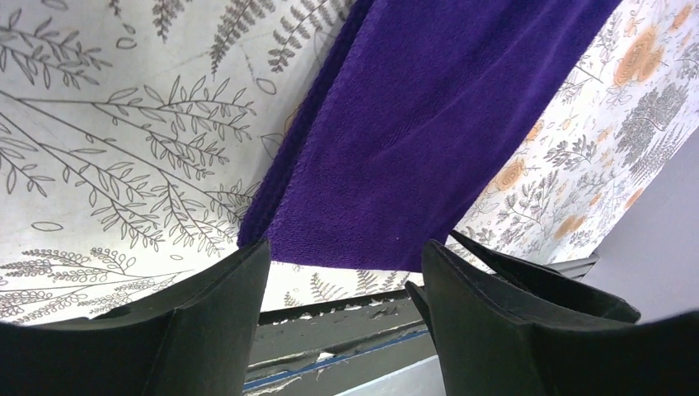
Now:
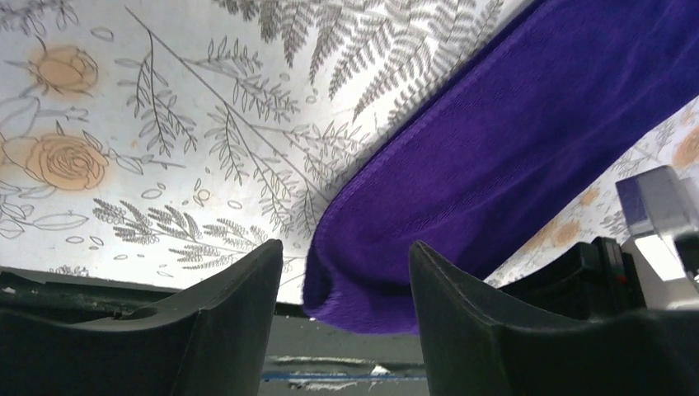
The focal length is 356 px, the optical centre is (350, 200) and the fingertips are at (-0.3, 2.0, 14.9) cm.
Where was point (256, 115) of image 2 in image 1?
[26, 81]
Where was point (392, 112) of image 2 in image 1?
[274, 52]
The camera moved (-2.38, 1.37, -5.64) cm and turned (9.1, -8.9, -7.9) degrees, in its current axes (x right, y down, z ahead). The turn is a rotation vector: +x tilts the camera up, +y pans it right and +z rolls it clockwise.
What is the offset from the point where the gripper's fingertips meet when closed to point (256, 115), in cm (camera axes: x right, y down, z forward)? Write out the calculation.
In image 1: (26, 81)
Lens distortion: small
With the camera's turn undone = (26, 81) rotated by (-9.1, 8.9, 7.9) degrees = (138, 117)
Disparity in x = 138 - 256 = -118 px
Pixels from centre = 138 - 350 = -212 px
Depth = (focal length · move right - pixels from centre · move ahead) / disparity = (356 · (-2.38) - (-212) · (-5.64)) / (-118) = (-847.28 - 1195.68) / (-118) = -2042.96 / (-118) = 17.3 cm
Right of the camera = (x - centre x) · depth / focal length = (256 - 350) · 17.3 / 356 = -4.6 cm
Down from the camera = (y - centre y) · depth / focal length = (115 - 200) · 17.3 / 356 = -4.1 cm
Offset = (right, down, depth) - fingertips = (-4.6, -4.1, 17.3) - (-0.3, 2.0, 14.9) = (-4.3, -6.1, 2.4) cm
Would closing now pinch that exact spot? no
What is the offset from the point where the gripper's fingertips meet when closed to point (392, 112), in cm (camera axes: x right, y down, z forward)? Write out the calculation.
In image 1: (274, 52)
Lens distortion: small
With the camera's turn undone = (274, 52) rotated by (-9.1, 8.9, 7.9) degrees = (349, 112)
Disparity in x = 349 - 392 = -43 px
Pixels from centre = 349 - 350 = -1 px
Depth = (focal length · move right - pixels from centre · move ahead) / disparity = (356 · (-2.38) - (-1) · (-5.64)) / (-43) = (-847.28 - 5.64) / (-43) = -852.92 / (-43) = 19.8 cm
Right of the camera = (x - centre x) · depth / focal length = (392 - 350) · 19.8 / 356 = 2.3 cm
Down from the camera = (y - centre y) · depth / focal length = (112 - 200) · 19.8 / 356 = -4.9 cm
Offset = (right, down, depth) - fingertips = (2.3, -4.9, 19.8) - (-0.3, 2.0, 14.9) = (2.6, -6.9, 4.9) cm
Would closing now pinch that exact spot? no
